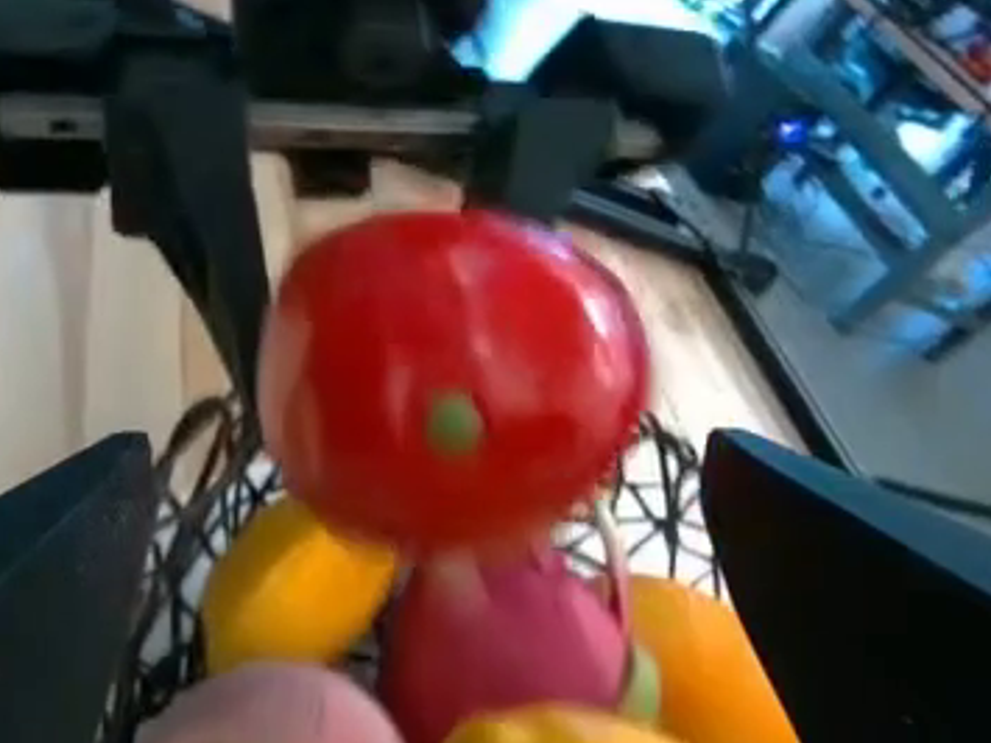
The TCP must translate sideways to align with the basket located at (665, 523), by 15 centimetres right.
Looking through the wrist camera, the vertical separation between the gripper's forward line and the glossy red apple located at (456, 350) is 1 centimetre up.
The yellow fruit located at (300, 582) is positioned to the gripper's left.
Seen from the hand camera, aiming at the yellow fruit located at (300, 582) calls for a shift down.
